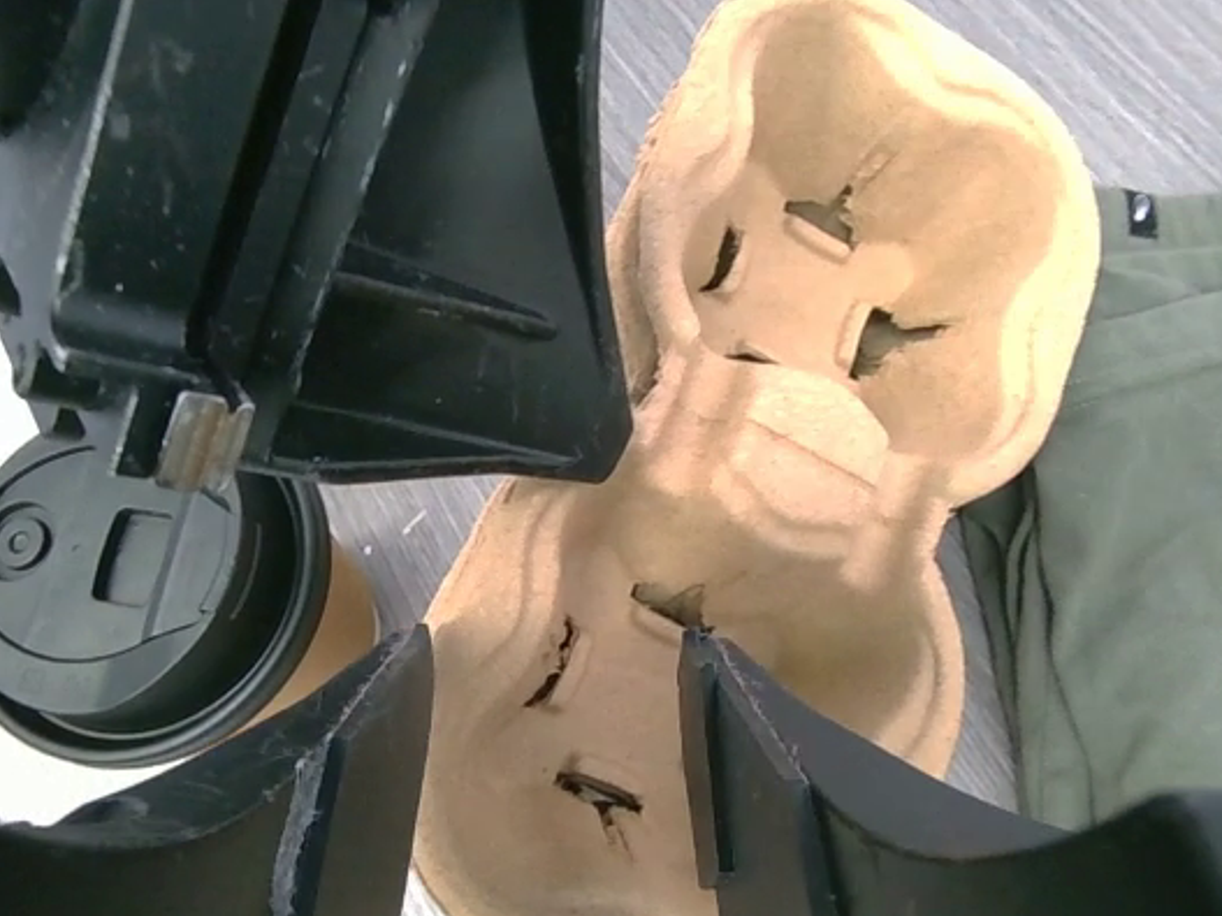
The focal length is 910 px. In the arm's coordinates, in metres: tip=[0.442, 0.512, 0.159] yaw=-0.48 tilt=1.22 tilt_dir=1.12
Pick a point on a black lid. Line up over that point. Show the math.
Black lid: pixel (84, 590)
Where the gripper would land: (580, 713)
Error right in the image ≈ -0.105 m
Error up in the image ≈ 0.023 m
Image right, in the arm's axes = (cos(yaw), sin(yaw)) = (cos(-0.48), sin(-0.48)) = (0.887, -0.462)
Image up, in the arm's axes = (-sin(yaw), cos(yaw)) = (0.462, 0.887)
Move = error right × image right + error up × image up = -0.105 × (0.887, -0.462) + 0.023 × (0.462, 0.887) = (-0.083, 0.069) m
Goal = tip + move = (0.442, 0.512) + (-0.083, 0.069) = (0.359, 0.581) m
Length of the move = √((-0.083)² + 0.069²) = 0.108 m
Lined up before the move (within 0.02 m)? 0.108 ≥ 0.02, so no
